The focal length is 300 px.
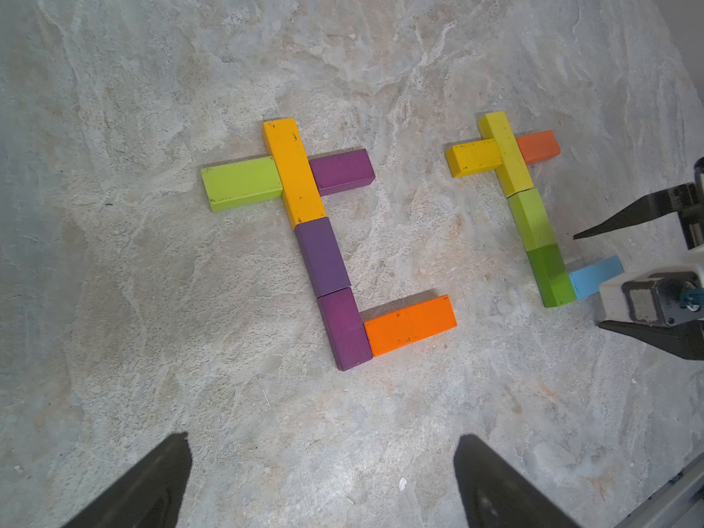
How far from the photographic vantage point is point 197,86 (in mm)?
251

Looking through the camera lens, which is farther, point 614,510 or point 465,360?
point 614,510

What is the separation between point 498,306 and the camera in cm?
30.9

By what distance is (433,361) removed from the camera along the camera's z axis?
271 mm

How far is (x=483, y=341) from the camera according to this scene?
11.58 inches

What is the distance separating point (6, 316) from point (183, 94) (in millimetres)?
199

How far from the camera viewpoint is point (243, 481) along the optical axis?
19.8 cm

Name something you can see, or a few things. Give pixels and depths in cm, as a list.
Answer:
- marble counter [97, 319]: 18.8 cm

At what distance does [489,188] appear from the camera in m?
0.34

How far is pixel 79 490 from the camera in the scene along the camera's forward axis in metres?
0.17

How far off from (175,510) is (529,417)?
1.035 ft

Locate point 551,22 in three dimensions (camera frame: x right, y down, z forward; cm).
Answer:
(27.0, -30.8, 44.6)

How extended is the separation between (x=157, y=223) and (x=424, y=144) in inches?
10.34

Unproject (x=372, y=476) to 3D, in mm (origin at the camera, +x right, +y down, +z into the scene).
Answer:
(16, 158, 230)

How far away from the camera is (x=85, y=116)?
21.5 cm

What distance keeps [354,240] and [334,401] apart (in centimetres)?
13.0

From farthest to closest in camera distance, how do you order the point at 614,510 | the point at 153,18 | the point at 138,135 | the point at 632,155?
1. the point at 632,155
2. the point at 614,510
3. the point at 153,18
4. the point at 138,135

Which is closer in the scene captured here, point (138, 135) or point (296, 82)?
point (138, 135)
